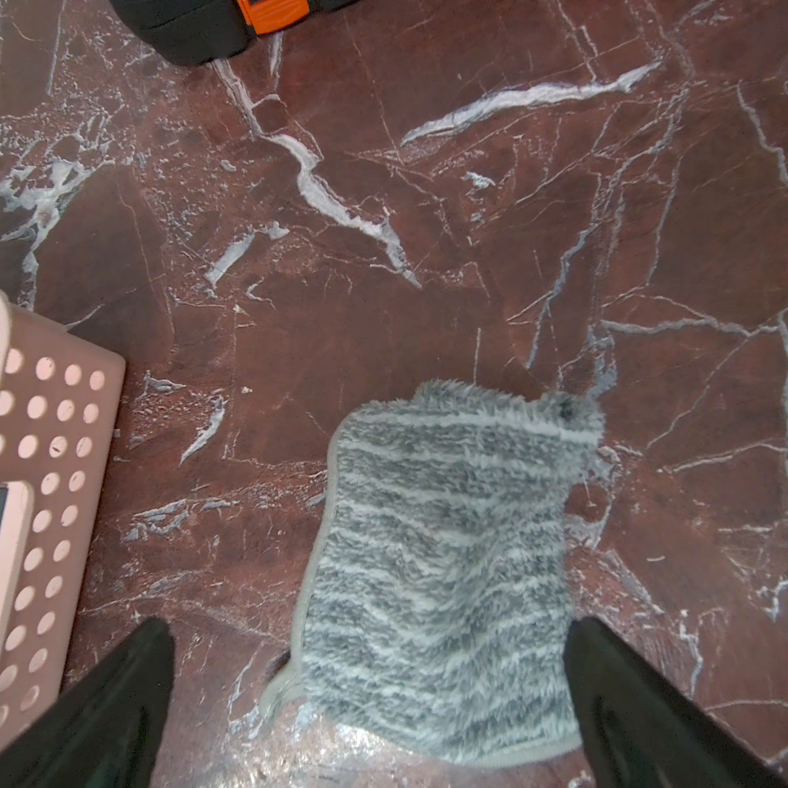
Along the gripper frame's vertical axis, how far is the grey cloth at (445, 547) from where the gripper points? Down: 0.026 metres
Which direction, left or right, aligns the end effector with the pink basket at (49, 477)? Left
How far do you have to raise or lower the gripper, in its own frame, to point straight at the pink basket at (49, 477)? Down: 0.027 metres
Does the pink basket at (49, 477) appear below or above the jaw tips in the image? Above
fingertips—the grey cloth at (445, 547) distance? 0.062 metres
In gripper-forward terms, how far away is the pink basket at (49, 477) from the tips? 0.087 metres
